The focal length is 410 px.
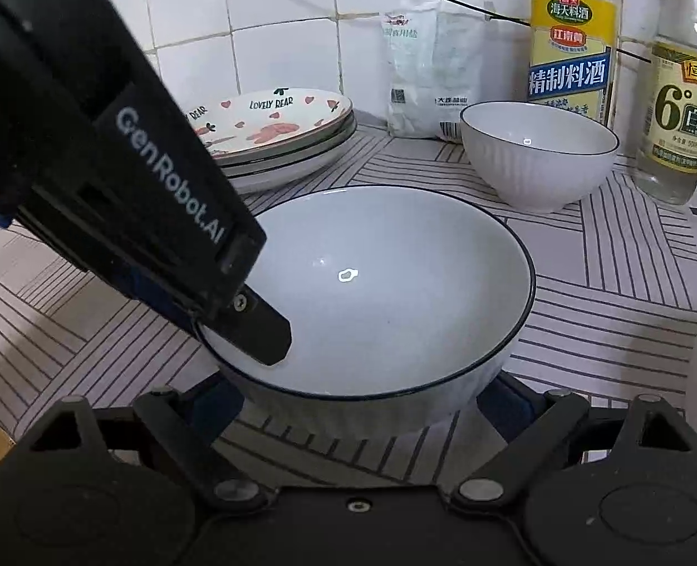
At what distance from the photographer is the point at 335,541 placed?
48 mm

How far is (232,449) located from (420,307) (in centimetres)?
9.7

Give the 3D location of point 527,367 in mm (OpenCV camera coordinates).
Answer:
(83, 40, 179)

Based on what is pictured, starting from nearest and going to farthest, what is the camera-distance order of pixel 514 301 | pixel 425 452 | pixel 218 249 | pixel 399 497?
pixel 399 497 → pixel 218 249 → pixel 514 301 → pixel 425 452

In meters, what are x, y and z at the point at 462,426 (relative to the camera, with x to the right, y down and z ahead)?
(0.046, 0.058, 0.157)

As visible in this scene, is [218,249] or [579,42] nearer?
[218,249]

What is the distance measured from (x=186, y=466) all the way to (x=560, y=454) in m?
0.07

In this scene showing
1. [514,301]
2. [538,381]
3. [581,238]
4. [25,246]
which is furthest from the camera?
[25,246]

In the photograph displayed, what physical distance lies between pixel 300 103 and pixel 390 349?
0.34 meters

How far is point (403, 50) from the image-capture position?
353 mm

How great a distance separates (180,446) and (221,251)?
0.126ft

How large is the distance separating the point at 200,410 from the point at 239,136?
344 mm

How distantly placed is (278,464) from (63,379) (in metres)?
0.14

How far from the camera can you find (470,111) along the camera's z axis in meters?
0.29

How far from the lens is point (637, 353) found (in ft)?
0.57

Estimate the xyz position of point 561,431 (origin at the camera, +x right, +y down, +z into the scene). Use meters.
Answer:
(0.042, 0.030, 0.071)

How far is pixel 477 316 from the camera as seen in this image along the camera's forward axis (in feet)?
0.48

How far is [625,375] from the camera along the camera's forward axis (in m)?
0.17

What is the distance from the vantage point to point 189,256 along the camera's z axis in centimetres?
7.4

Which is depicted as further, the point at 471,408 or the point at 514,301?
the point at 471,408

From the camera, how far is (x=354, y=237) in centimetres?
17.7

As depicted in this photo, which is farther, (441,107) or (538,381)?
(441,107)

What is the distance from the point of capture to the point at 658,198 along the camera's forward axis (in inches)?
11.46
